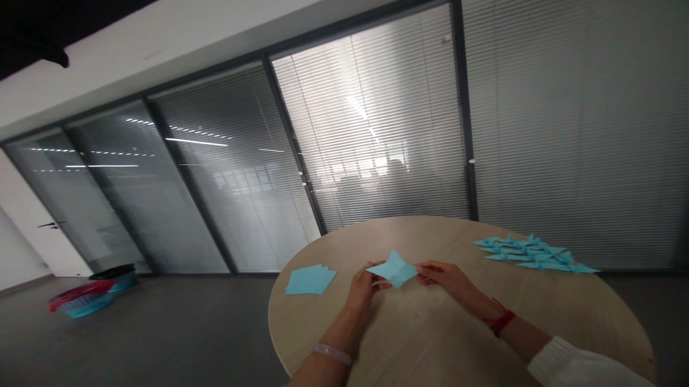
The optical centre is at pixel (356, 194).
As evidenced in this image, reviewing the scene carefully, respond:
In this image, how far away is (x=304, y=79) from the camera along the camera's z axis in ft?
3.508

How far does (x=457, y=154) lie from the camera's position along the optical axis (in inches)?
42.67

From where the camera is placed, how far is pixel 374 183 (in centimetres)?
125.0

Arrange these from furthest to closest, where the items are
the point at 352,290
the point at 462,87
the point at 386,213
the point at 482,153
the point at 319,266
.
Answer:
the point at 386,213, the point at 482,153, the point at 462,87, the point at 319,266, the point at 352,290

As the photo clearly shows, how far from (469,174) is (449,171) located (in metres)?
0.115

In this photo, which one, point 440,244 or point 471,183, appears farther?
point 471,183

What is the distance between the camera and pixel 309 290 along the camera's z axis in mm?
479

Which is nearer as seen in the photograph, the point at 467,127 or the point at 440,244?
the point at 440,244

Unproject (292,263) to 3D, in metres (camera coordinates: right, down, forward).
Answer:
(-0.239, 0.343, 0.640)

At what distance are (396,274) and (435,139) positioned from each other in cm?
110.5

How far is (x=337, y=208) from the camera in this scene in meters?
1.385

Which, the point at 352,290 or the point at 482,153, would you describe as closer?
the point at 352,290

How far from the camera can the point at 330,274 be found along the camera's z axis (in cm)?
53.4

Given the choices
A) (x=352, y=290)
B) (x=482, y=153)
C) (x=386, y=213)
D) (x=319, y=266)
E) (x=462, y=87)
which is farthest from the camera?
(x=386, y=213)

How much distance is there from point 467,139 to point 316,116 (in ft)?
3.167

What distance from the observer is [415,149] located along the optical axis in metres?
1.154

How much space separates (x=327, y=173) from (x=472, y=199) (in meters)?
1.016

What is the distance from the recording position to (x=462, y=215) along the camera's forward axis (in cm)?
117.9

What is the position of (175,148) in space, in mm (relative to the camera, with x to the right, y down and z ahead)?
(-1568, -528, 1485)

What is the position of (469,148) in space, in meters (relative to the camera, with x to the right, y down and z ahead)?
(0.676, -0.365, 1.032)

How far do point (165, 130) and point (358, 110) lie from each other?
162.6cm

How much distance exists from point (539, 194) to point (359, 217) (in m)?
1.175

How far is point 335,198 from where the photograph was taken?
1.380 m
